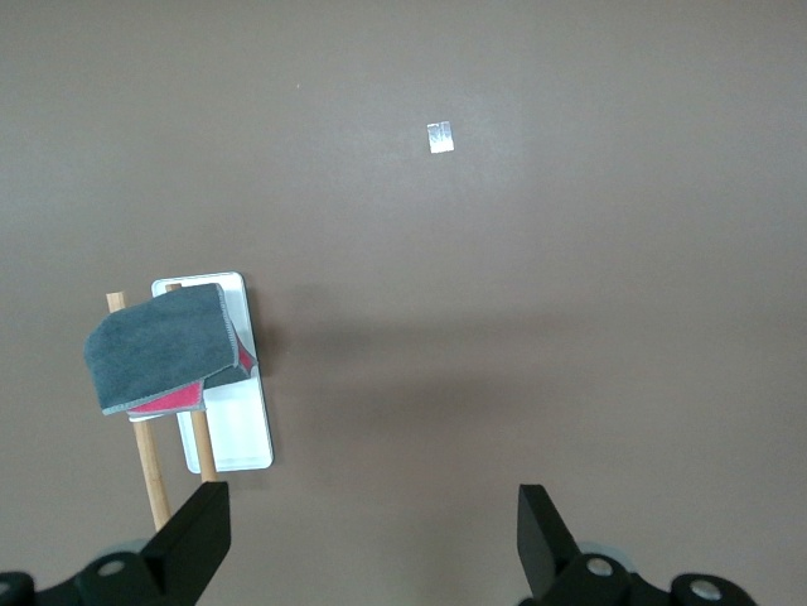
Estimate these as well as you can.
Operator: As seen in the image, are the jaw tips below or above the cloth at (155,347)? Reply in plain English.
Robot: In the image, the jaw tips are below the cloth at (155,347).
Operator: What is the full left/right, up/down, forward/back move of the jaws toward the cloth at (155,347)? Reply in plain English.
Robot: Your fingertips get to the cloth at (155,347) if you move the hand 0.217 meters to the left, 0.003 meters up and 0.275 meters forward.
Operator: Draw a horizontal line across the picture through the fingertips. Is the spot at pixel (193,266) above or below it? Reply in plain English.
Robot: In the picture, the spot at pixel (193,266) is above the fingertips.
